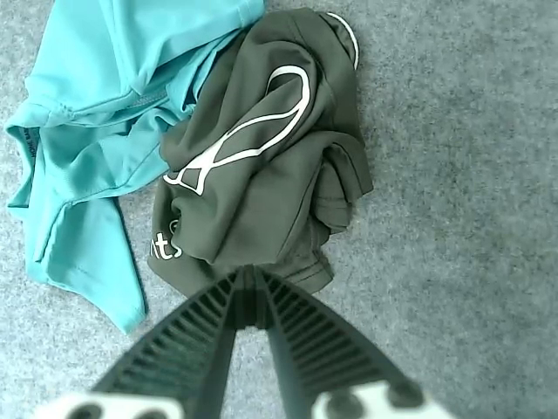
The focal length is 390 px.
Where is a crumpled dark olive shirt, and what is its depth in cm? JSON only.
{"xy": [262, 167], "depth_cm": 20.8}
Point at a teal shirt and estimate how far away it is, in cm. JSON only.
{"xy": [88, 122], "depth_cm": 22.7}
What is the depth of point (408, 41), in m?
0.235
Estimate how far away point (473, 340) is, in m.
0.262
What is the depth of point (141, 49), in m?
0.216
